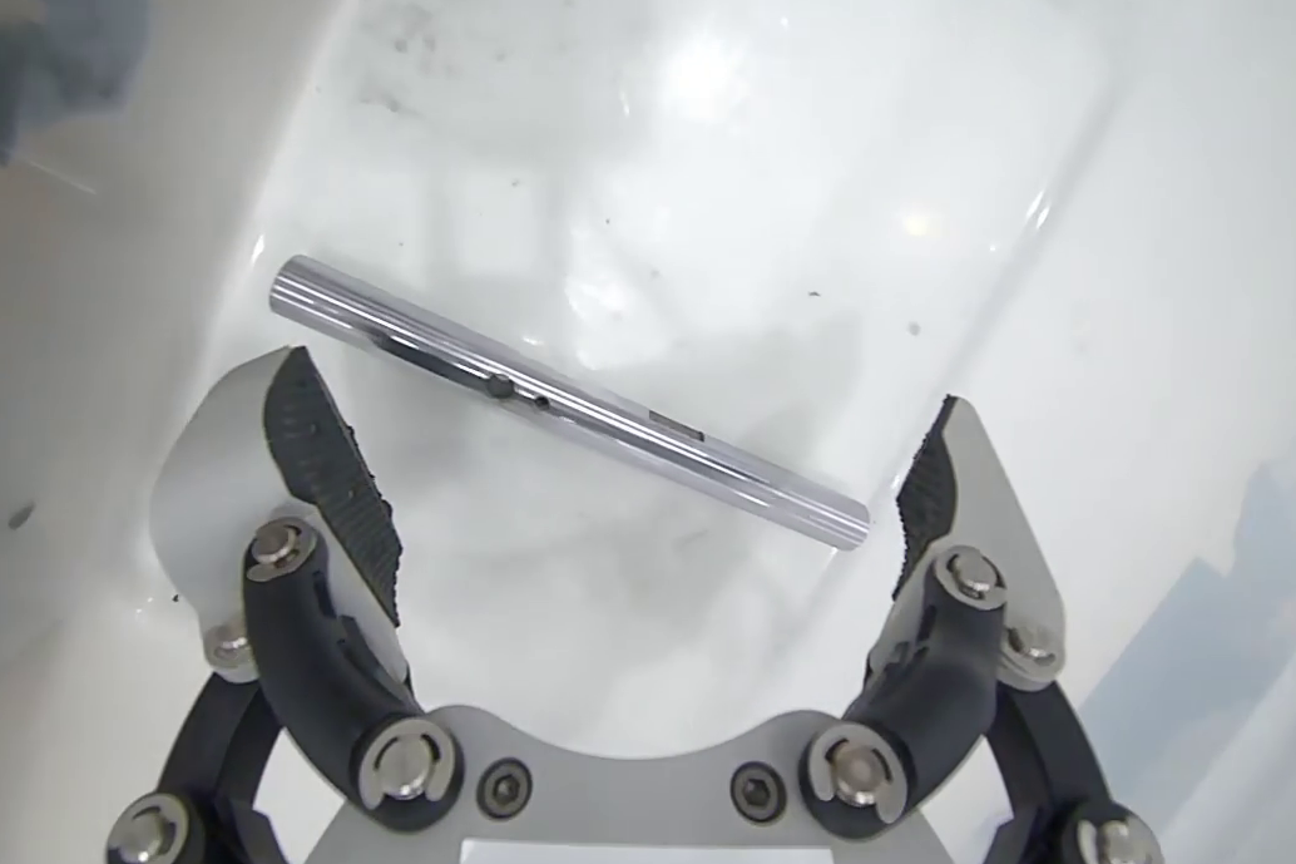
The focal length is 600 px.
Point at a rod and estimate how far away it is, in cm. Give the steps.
Position in the image: (565, 414)
Endpoints: (274, 277), (869, 531)
Span in pixels = sqrt((869 - 274)^2 + (531 - 277)^2) = 647 px
True span ≈ 16.8 cm
Depth = focal length * true span / span in pixels = 600 * 16.8 / 647 = 15.6 cm
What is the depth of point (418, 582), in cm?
15.3
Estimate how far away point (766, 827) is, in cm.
5.4
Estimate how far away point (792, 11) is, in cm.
13.6
